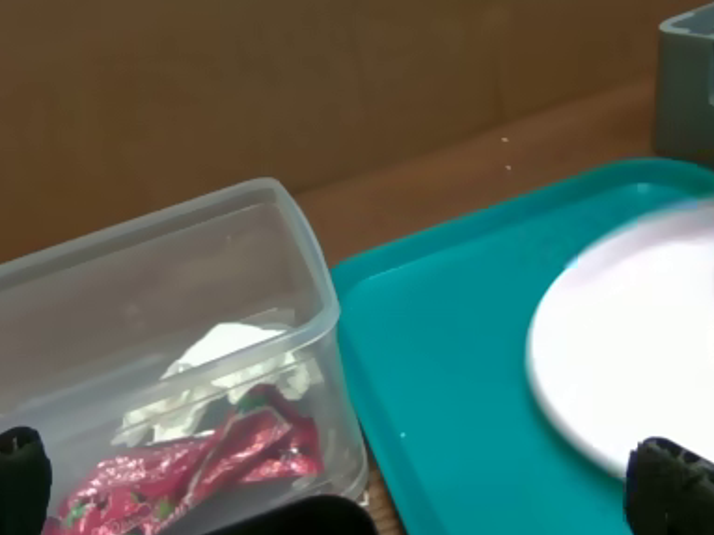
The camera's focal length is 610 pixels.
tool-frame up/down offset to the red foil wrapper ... down: 6.3 inches
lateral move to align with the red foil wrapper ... left: 3.5 inches
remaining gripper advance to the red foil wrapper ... 5.6 inches
